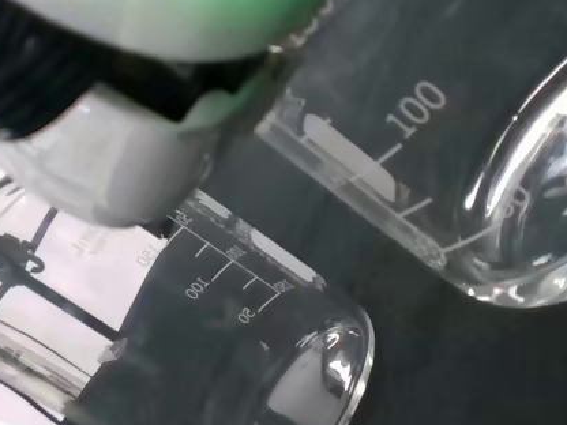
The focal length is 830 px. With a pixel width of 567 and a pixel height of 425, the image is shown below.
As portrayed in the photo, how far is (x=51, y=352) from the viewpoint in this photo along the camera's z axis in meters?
0.199

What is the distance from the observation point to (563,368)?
5.89 inches

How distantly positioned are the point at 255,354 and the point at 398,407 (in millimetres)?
59

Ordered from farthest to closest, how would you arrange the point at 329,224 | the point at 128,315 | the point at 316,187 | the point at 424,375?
the point at 316,187 → the point at 329,224 → the point at 128,315 → the point at 424,375

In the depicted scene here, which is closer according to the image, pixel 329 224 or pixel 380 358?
pixel 380 358

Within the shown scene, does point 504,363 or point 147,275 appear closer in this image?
point 504,363

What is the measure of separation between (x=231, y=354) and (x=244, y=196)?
0.247m

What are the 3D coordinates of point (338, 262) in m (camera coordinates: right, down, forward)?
(0.019, 0.017, 0.280)

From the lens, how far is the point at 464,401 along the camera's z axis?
17.0 centimetres

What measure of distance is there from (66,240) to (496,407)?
0.332 feet

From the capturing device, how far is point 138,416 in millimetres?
214

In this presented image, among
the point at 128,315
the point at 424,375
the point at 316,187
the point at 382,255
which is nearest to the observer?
the point at 424,375

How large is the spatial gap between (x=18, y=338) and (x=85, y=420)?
28 mm

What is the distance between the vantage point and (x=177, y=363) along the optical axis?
221mm

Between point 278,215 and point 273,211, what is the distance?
0.043 feet

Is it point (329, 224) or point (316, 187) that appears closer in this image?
point (329, 224)

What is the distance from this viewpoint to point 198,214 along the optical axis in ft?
0.682

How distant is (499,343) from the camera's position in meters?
0.171

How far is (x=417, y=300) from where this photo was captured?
21.4 cm

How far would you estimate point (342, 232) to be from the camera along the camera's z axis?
29.4 cm

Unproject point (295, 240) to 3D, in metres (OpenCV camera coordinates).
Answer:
(0.005, 0.011, 0.339)

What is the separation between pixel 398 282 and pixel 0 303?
4.08 inches

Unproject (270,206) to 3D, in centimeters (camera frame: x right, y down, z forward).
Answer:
(-0.6, -0.3, 40.8)
